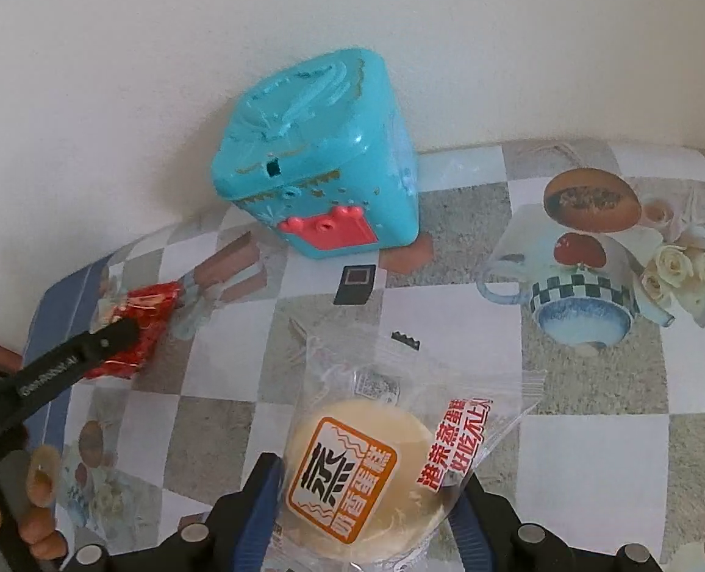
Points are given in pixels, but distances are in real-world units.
Prompt: Please compute the straight-line distance between the spot at (384, 169) and the spot at (106, 213). Tell me briefly.
Response: Around 29.5 cm.

Prompt: How far is the spot at (368, 323) to the spot at (349, 483)? Tell me briefly.
Response: Approximately 10.3 cm.

Prompt: In this photo, does the spot at (106, 213) lie less than 21 cm from the point the shot was taken from? Write 1 for yes and 0 for no.
Response: 0

Prompt: is the spot at (412, 302) further away than 9 cm from cam
Write 1 for yes and 0 for no.
Response: 1

Prompt: For the spot at (455, 448) and the spot at (177, 139), which is farther from the camera? Tell me briefly.
Response: The spot at (177, 139), I'd say.

Prompt: how far is it the spot at (177, 139) to the spot at (455, 448)
Tell me briefly.
Response: Roughly 25.4 cm in a straight line.

Prompt: Can you see whether the spot at (368, 323) or the spot at (349, 483) is farther from the camera? Answer in a sentence.
Response: The spot at (368, 323) is farther.

